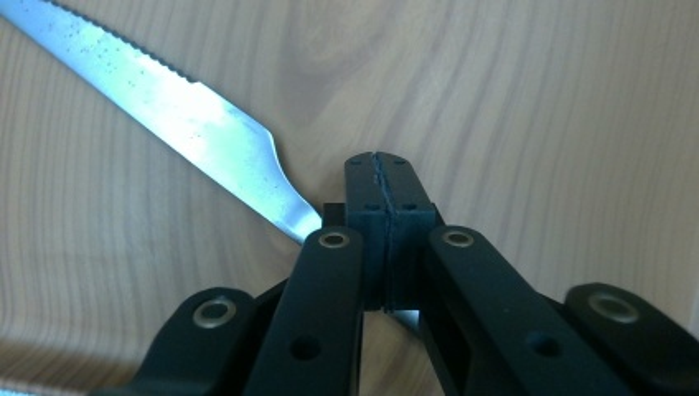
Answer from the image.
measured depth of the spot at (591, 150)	0.115 m
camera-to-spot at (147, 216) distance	0.108 m
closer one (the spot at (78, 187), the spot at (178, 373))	the spot at (178, 373)
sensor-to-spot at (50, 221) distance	0.107 m
